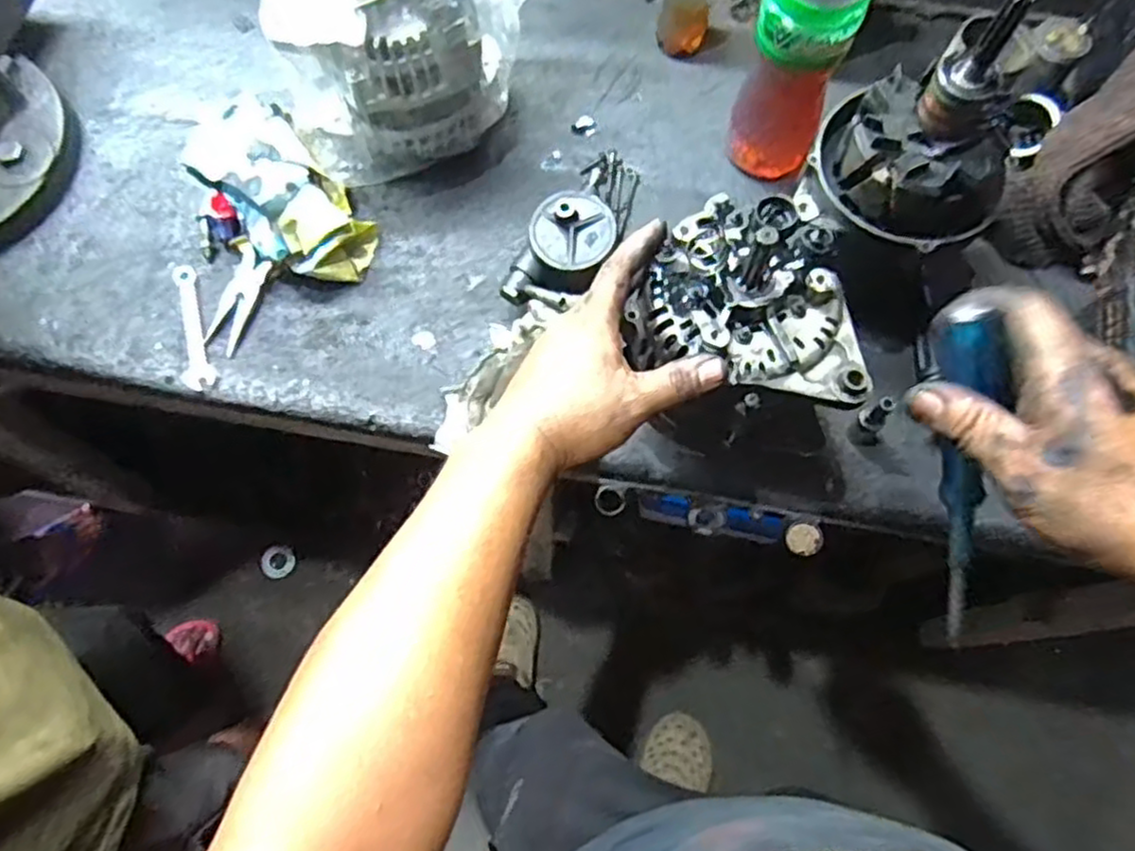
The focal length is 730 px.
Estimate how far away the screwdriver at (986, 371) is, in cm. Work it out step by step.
Edges: (941, 310), (960, 634)
Actual size across the line of sight ~ 17.0 cm
Apparent size = sqrt((960 - 941)**2 + (634 - 310)**2) = 325 px
Depth = focal length * actual size / apparent size = 730 * 17.0 / 325 = 38.2 cm
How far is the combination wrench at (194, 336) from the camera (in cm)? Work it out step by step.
Edges: (177, 265), (202, 391)
Actual size across the line of sight ~ 11.8 cm
Apparent size = sqrt((202 - 177)**2 + (391 - 265)**2) = 128 px
Depth = focal length * actual size / apparent size = 730 * 11.8 / 128 = 67.3 cm
